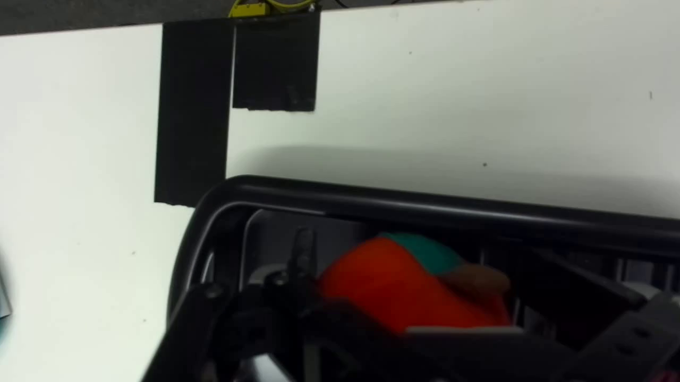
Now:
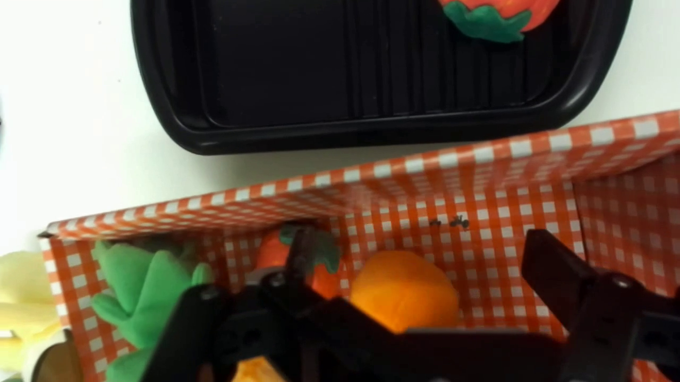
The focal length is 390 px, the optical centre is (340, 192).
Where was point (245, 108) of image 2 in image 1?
out of view
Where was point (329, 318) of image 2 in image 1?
on the gripper
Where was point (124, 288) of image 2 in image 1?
out of view
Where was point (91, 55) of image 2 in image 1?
[117, 282]
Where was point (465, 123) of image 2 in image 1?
out of view
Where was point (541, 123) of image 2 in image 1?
out of view
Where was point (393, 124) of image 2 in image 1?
out of view
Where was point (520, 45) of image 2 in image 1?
out of view
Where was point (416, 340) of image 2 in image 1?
on the gripper
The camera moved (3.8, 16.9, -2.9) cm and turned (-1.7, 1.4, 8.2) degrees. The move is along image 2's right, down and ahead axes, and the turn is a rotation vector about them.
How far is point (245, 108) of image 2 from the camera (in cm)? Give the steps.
In image 1: out of view, so can't triangulate
Depth: about 24.6 cm
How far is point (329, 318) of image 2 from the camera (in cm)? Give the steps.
In image 1: it moves with the camera, so can't triangulate
Depth: about 9.1 cm
